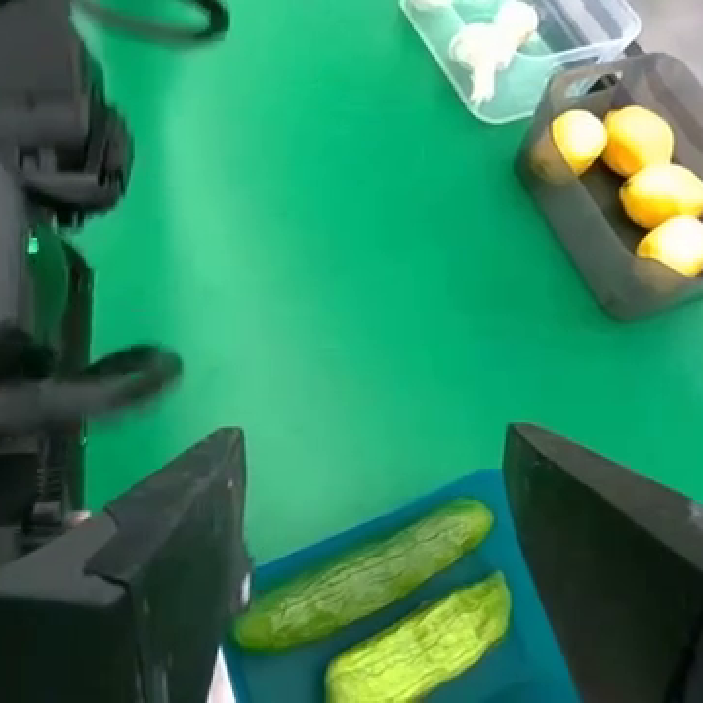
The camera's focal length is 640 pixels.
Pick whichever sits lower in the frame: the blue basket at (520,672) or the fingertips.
the blue basket at (520,672)
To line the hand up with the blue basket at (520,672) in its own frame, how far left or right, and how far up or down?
11.3 cm right, 26.1 cm down
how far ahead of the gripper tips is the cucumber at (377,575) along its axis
19.9 cm
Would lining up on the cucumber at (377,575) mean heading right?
yes
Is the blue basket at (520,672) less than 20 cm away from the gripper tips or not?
no
